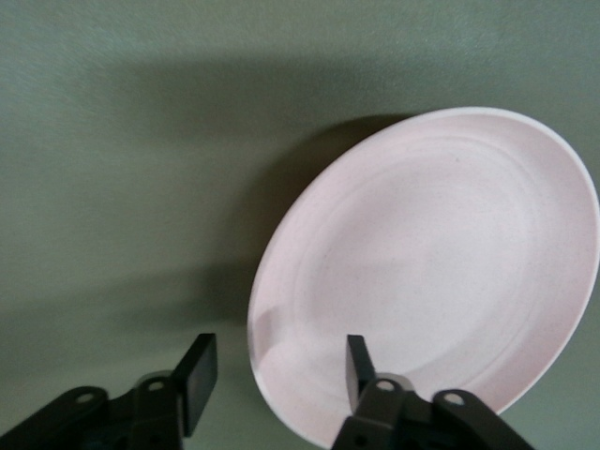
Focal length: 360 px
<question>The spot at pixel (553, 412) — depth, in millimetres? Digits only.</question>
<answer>299</answer>
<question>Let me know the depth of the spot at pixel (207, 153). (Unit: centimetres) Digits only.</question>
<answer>15.4</answer>
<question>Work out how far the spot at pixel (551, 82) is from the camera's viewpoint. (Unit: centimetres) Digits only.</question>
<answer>18.7</answer>
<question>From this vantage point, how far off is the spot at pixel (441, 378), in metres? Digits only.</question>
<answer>0.230</answer>
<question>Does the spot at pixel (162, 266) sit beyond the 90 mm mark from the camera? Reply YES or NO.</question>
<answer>YES</answer>
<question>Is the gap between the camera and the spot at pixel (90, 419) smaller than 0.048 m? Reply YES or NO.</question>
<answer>NO</answer>
